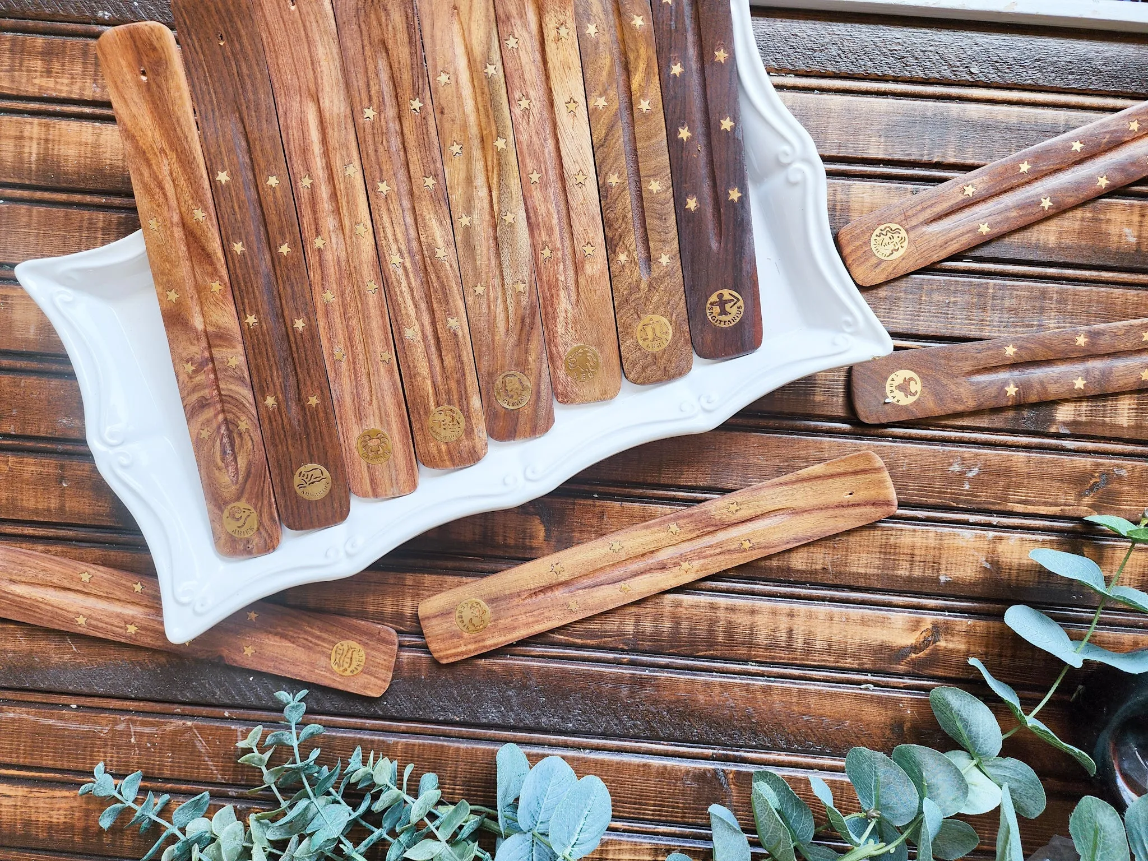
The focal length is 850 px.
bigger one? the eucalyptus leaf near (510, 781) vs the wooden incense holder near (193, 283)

The wooden incense holder

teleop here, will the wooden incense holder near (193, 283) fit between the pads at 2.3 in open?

Yes

